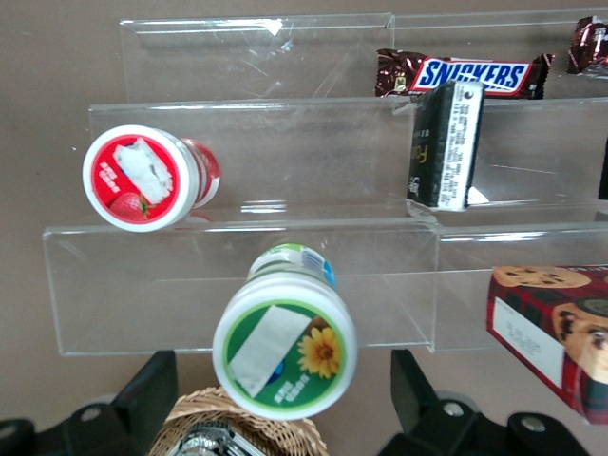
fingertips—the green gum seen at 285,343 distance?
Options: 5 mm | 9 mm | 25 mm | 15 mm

25 mm

